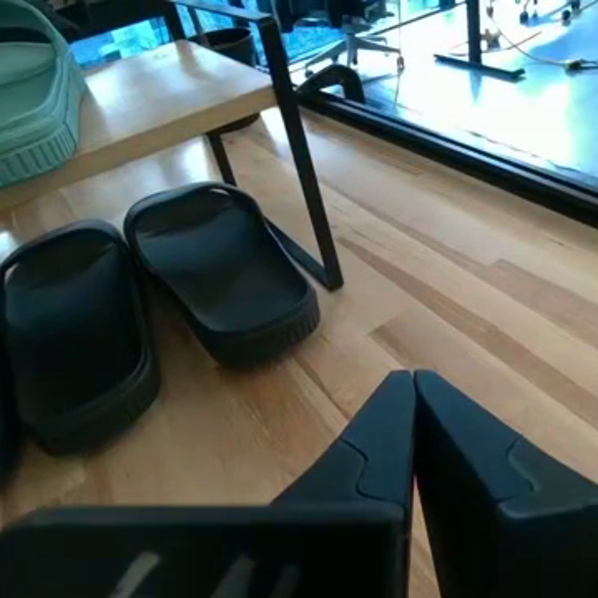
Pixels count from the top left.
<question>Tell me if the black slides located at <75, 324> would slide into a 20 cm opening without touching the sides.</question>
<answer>Yes.</answer>
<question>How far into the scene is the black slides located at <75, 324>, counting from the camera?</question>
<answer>351 mm.</answer>
